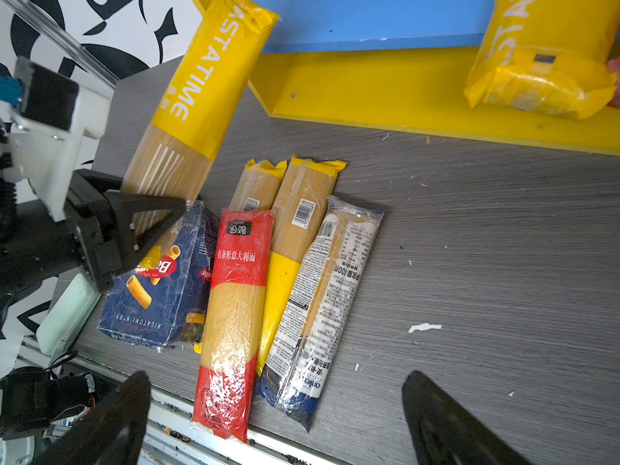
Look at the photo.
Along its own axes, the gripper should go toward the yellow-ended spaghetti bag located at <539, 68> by 6.3 in to the right and 4.0 in up.
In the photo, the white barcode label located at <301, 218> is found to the right of the gripper.
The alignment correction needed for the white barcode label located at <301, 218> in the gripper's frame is 1.4 in to the right and 2.5 in down.
